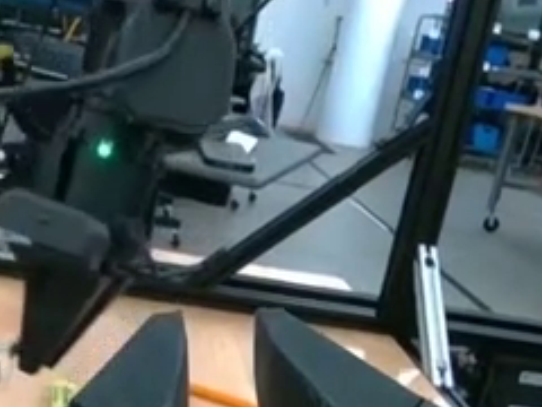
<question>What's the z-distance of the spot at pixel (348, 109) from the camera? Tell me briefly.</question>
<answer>Estimated at 5.30 metres.</answer>
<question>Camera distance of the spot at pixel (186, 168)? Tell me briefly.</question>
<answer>It's roughly 1.20 metres from the lens.</answer>
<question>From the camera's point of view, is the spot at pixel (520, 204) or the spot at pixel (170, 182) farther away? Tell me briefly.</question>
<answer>Looks like the spot at pixel (520, 204).</answer>
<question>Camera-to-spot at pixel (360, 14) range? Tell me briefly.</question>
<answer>It's roughly 5.20 metres from the lens.</answer>
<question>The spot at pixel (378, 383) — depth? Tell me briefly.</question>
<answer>It's roughly 0.08 metres from the lens.</answer>
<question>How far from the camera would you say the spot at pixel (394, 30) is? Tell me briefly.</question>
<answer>Somewhere near 5.20 metres.</answer>
